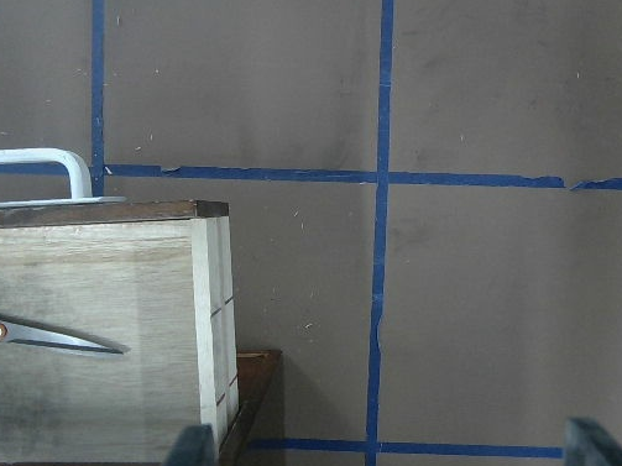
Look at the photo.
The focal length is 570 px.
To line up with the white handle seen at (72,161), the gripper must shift left.
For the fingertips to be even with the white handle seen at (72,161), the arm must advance 0.339 m.
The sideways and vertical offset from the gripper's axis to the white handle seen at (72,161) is 0.247 m to the left and 0.080 m up.
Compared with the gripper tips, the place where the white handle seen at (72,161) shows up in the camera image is higher.
